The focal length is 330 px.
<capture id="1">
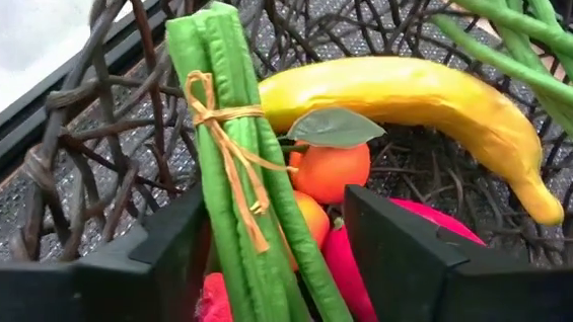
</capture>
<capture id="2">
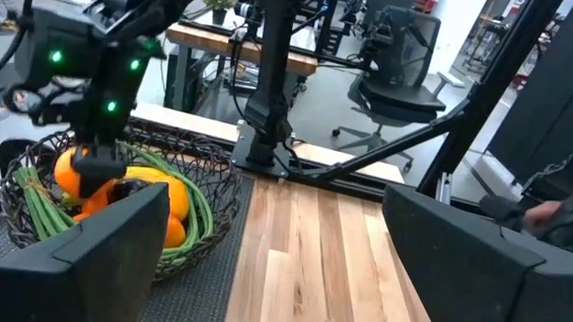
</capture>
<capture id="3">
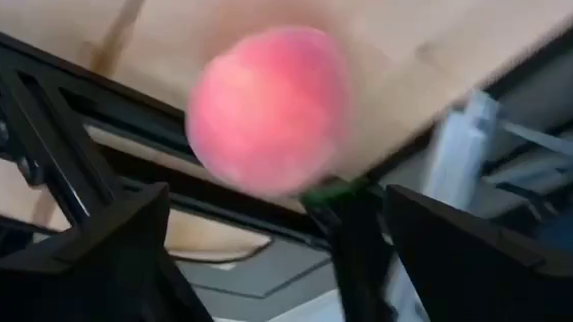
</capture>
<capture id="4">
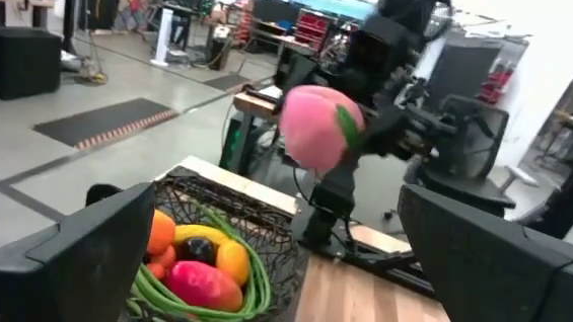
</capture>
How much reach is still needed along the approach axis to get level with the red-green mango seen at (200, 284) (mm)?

260 millimetres

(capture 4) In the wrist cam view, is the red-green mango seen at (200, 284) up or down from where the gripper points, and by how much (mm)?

down 282 millimetres

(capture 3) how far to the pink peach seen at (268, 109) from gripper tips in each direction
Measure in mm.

left 5 millimetres, then up 22 millimetres, then forward 35 millimetres

